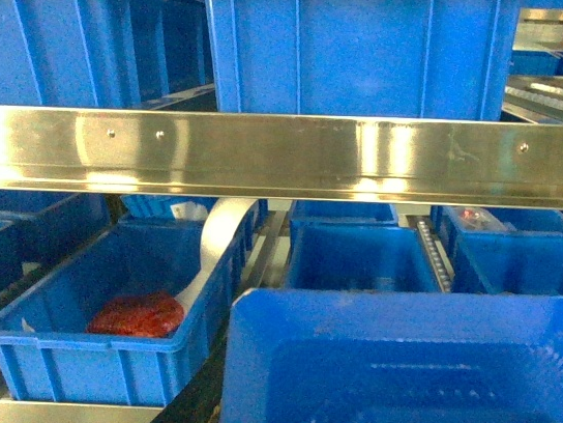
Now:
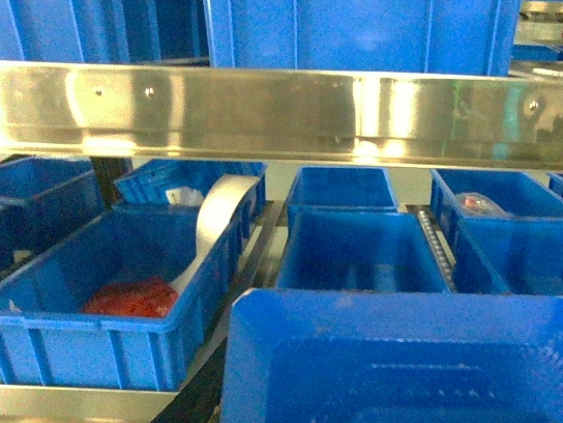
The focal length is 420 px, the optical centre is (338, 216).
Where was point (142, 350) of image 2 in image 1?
[150, 369]
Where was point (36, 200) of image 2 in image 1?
[44, 214]
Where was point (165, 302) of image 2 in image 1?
[171, 317]
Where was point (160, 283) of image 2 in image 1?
[166, 297]
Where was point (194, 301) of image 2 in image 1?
[199, 318]
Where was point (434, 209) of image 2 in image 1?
[434, 220]
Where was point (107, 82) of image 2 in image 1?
[119, 125]
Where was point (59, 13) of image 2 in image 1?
[75, 61]
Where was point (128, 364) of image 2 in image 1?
[137, 382]
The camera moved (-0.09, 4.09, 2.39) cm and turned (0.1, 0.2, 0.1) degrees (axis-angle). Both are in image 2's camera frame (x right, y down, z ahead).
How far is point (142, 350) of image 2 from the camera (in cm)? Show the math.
In image 1: (150, 369)
Lens distortion: small
Corrected for the turn = (150, 369) rotated by (-0.1, -0.2, -0.1) degrees = (148, 370)
Shift in y = 370 - 350 = 20 px
Pixels from centre = 370 - 216 = 154 px
Depth = (focal length × move down - pixels from centre × move ahead) / shift = (420 × 4.09 - 154 × 2.39) / 20 = (1717.8 - 368.06) / 20 = 1349.74 / 20 = 67.5 cm
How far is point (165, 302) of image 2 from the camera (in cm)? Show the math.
In image 1: (171, 317)
Lens distortion: small
Corrected for the turn = (171, 317) rotated by (-0.1, -0.2, -0.1) degrees = (169, 318)
Shift in y = 318 - 302 = 16 px
Pixels from centre = 318 - 216 = 102 px
Depth = (focal length × move down - pixels from centre × move ahead) / shift = (420 × 4.09 - 102 × 2.39) / 16 = (1717.8 - 243.78) / 16 = 1474.02 / 16 = 92.1 cm
